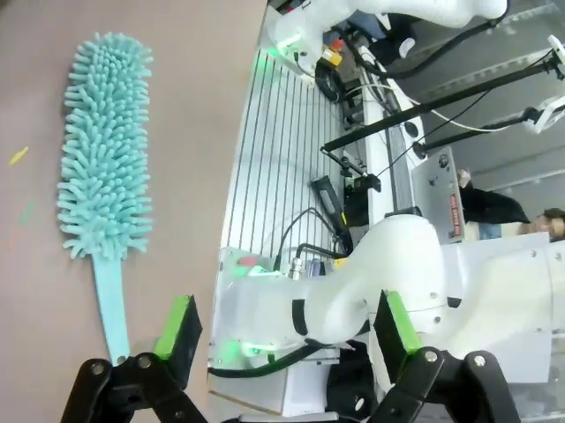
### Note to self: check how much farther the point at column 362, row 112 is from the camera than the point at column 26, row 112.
Around 73.0 cm

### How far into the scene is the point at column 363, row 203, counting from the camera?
Around 89.1 cm

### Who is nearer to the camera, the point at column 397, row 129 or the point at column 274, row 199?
The point at column 274, row 199

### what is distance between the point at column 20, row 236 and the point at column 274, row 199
Around 51.2 cm

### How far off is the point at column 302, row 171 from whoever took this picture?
Around 78.3 cm

